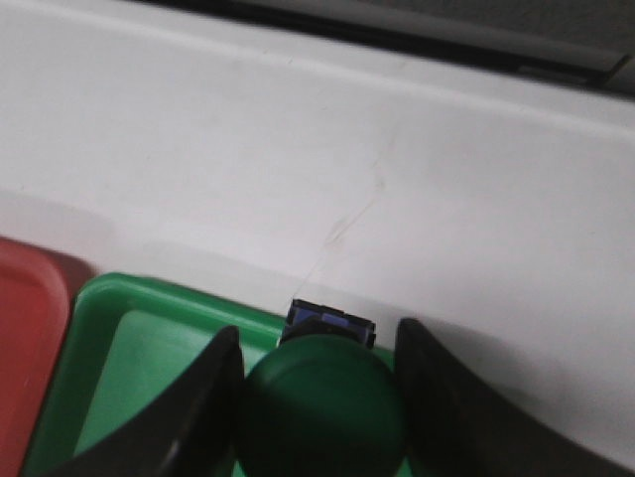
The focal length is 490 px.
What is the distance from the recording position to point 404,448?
0.094m

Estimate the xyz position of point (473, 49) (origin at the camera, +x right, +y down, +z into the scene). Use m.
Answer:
(0.097, -0.108, 0.299)

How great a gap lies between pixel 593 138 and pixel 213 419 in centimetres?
28.3

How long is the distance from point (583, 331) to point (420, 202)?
11.3cm

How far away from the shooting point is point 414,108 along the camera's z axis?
30.1 centimetres

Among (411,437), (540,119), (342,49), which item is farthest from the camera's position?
(342,49)

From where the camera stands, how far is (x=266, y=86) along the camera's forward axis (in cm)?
31.4

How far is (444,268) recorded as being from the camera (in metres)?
0.283

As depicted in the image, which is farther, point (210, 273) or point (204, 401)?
point (210, 273)

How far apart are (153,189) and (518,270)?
0.739 ft

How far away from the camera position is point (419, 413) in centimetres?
9.5

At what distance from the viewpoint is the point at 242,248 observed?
0.973ft

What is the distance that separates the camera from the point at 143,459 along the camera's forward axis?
65 mm

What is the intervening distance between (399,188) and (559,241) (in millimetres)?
94

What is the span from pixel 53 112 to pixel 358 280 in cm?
23.2

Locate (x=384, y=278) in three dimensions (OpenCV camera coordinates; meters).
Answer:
(0.041, 0.030, 0.285)

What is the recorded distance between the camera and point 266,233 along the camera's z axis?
0.297m

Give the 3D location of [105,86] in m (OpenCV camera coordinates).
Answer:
(-0.139, -0.093, 0.328)

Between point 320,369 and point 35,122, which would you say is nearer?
point 320,369

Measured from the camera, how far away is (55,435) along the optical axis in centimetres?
27.4

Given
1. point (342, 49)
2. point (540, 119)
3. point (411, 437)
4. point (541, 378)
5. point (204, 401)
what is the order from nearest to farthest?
point (204, 401) → point (411, 437) → point (541, 378) → point (540, 119) → point (342, 49)
